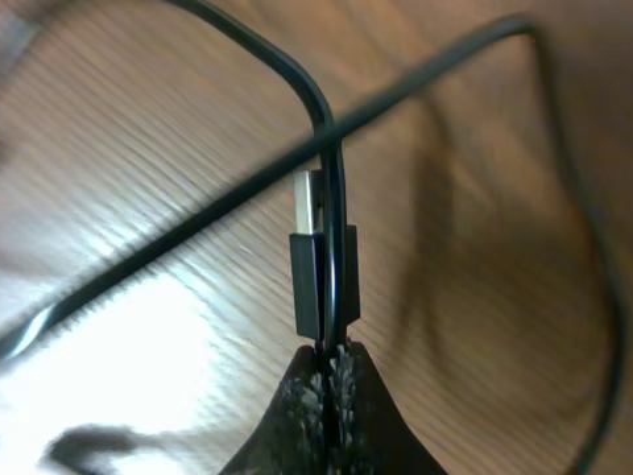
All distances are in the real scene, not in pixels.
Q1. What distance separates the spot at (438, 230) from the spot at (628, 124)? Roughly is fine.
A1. 7 centimeters

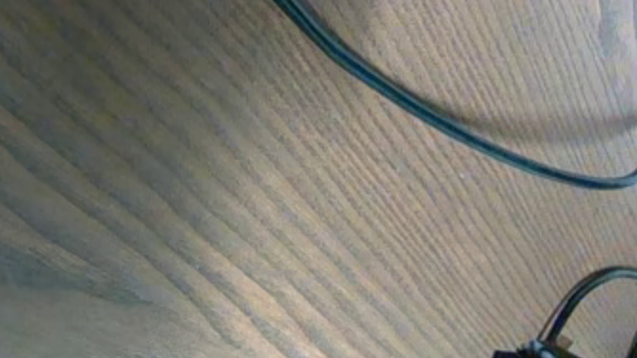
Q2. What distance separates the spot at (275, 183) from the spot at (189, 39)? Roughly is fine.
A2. 5 centimeters

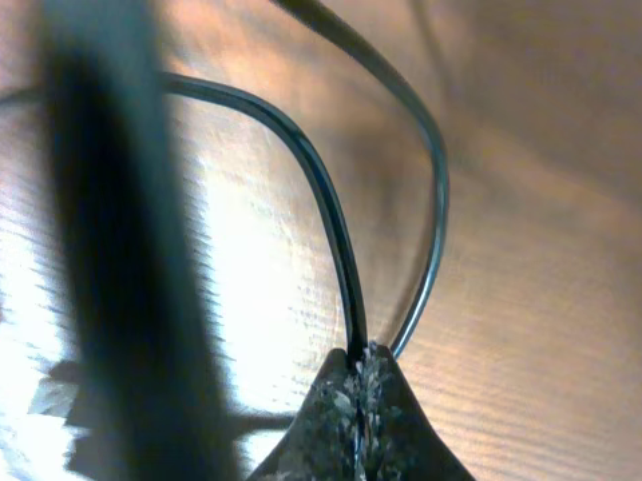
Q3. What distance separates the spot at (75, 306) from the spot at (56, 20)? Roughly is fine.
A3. 9 centimeters

